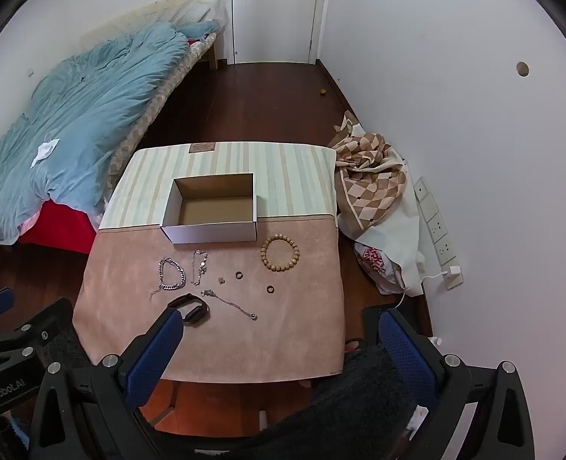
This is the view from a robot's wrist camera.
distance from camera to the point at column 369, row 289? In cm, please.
87.8
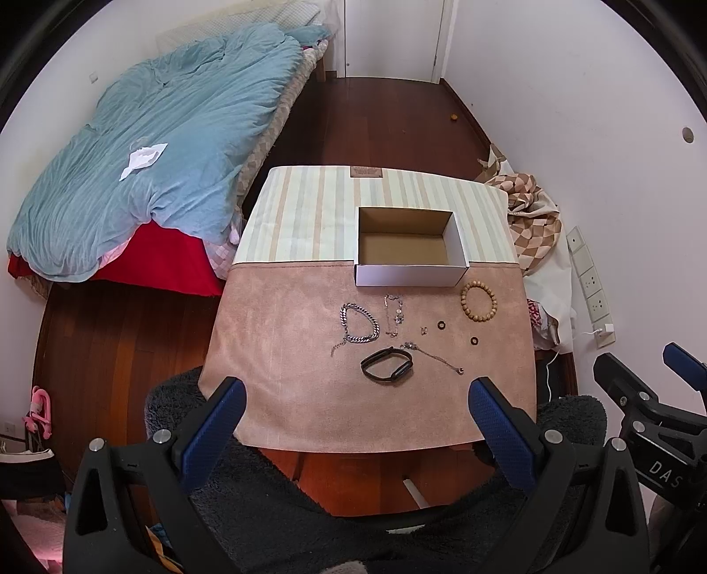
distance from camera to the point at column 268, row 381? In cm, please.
39.6
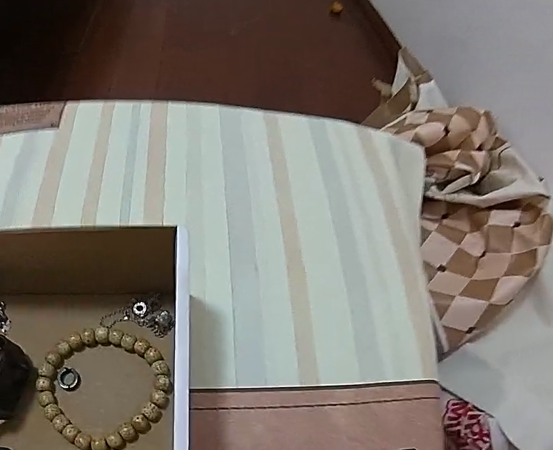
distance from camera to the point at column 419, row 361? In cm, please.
27.5
